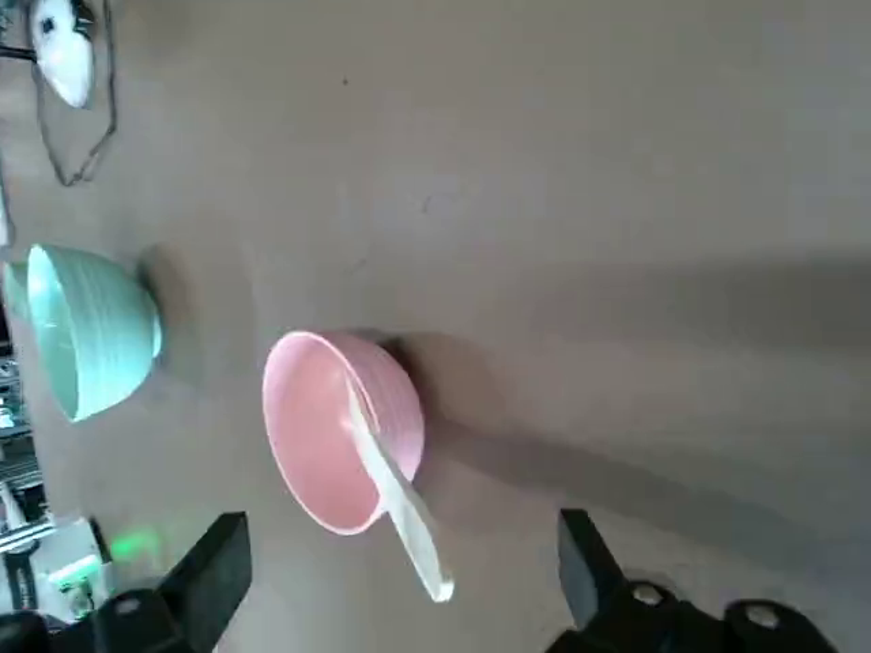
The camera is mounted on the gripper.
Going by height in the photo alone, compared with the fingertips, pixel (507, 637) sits lower.
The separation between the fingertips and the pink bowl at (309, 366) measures 19.9 cm.
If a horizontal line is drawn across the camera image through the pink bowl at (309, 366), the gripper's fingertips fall below it.
